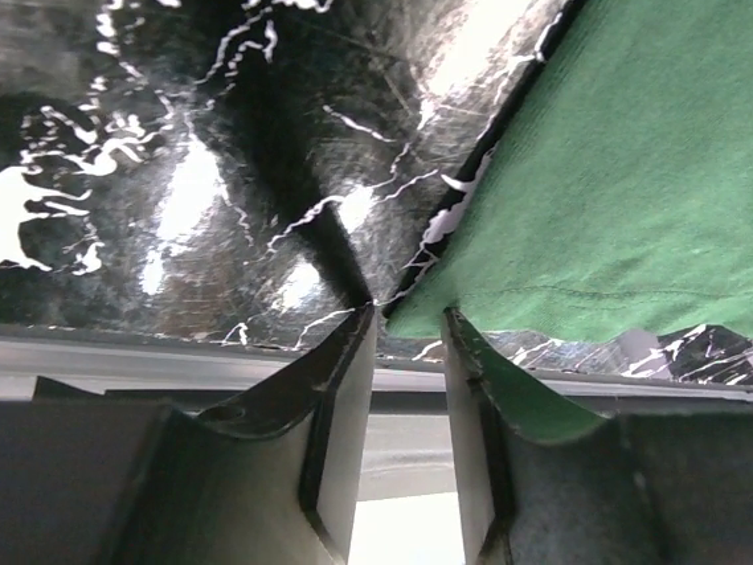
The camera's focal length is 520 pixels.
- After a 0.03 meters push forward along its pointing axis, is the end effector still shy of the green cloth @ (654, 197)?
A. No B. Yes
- A
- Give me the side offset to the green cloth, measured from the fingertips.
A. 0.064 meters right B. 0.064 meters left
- A
